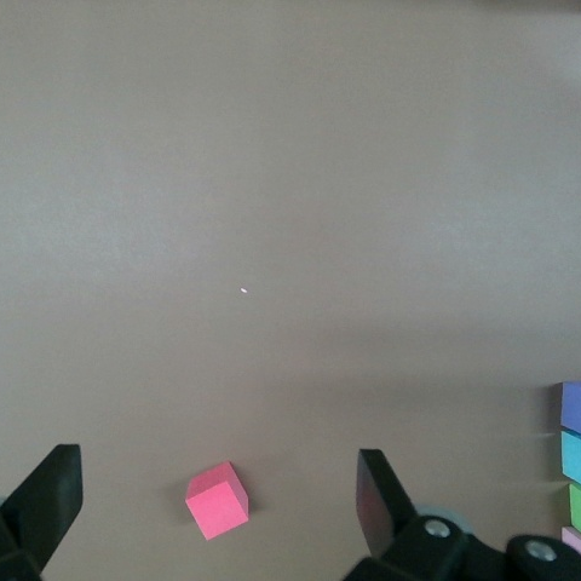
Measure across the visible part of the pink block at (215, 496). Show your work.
Real size ~ 7.8 cm
Edge pixels: (203, 472), (231, 528)
Apparent size = sqrt((231 - 203)**2 + (528 - 472)**2) = 63 px
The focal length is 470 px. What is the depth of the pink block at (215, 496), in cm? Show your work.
Distance from the camera = focal length * real size / apparent size = 470 * 7.8 / 63 = 58.2 cm
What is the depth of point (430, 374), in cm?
64.4
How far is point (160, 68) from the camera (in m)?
0.617
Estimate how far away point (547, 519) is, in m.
0.658
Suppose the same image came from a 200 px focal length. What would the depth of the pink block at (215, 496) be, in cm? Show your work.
Distance from the camera = focal length * real size / apparent size = 200 * 7.8 / 63 = 24.8 cm
